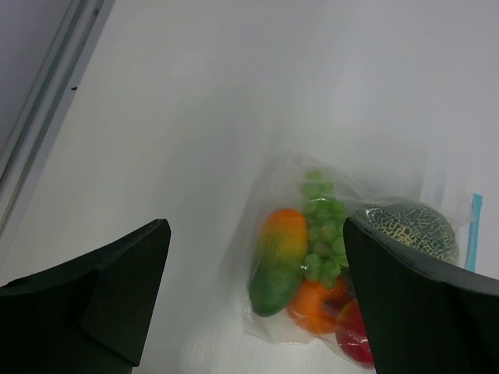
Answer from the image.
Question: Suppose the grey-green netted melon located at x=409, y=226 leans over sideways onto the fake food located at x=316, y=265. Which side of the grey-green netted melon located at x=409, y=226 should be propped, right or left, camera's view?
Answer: left

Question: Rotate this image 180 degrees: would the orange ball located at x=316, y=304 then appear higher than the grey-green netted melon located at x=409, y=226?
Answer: yes

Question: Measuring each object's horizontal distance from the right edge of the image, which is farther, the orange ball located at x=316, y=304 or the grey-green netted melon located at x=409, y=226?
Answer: the orange ball

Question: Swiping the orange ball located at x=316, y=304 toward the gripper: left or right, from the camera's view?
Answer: left

